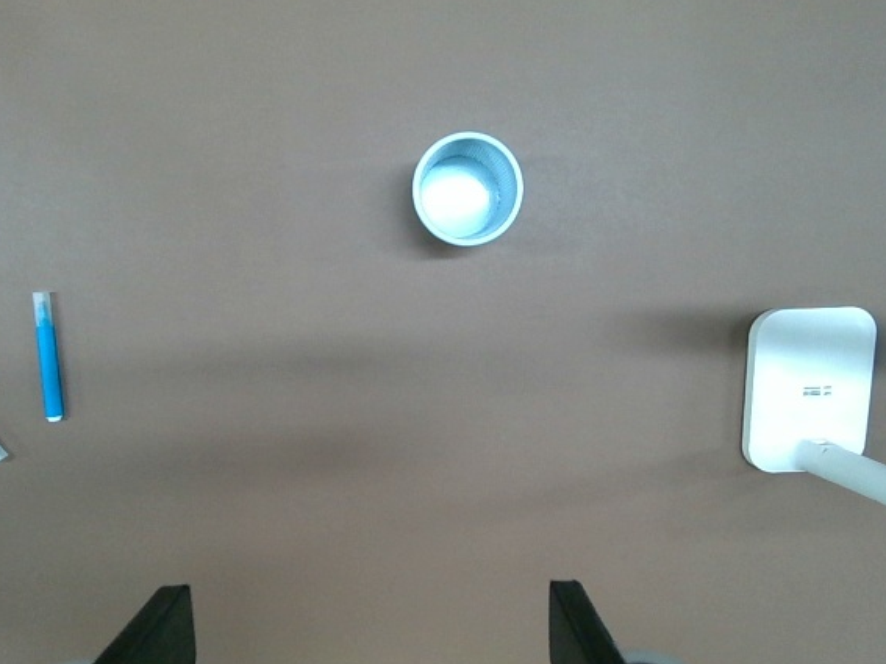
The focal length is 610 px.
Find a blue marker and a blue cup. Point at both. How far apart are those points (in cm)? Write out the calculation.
Blue marker: at (49, 355), depth ≈ 60.3 cm
Blue cup: at (468, 188), depth ≈ 57.7 cm
Offset across the image ≈ 44.7 cm
Depth offset = 60.3 - 57.7 = 2.6 cm
Total distance = √(offset across the image² + depth offset²) = √(44.7² + 2.6²) = 44.8 cm
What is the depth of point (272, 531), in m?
0.648
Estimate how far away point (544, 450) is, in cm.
63.0
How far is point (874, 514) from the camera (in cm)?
64.2
